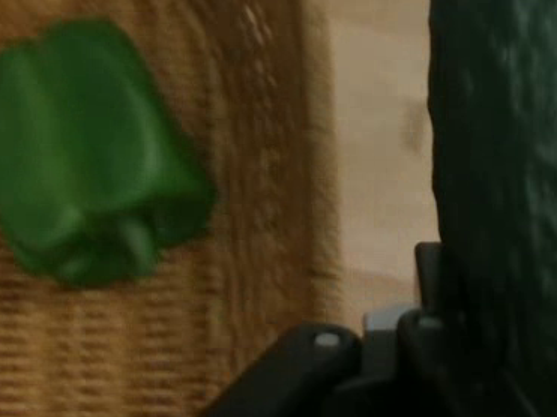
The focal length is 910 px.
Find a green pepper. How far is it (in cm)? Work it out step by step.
Position in the image: (81, 147)
Edge pixels: (23, 41), (142, 277)
Size in pixels = sqrt((142 - 23)^2 + (277 - 41)^2) = 264 px
Actual size: about 8.8 cm
Distance from the camera = focal length * actual size / size in pixels = 910 * 8.8 / 264 = 30.3 cm
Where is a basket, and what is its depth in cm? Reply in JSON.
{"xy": [87, 374], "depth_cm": 32.2}
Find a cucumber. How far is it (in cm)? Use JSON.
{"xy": [524, 101], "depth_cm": 14.4}
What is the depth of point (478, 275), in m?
0.149
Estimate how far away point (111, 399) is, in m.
0.319
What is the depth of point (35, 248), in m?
0.283
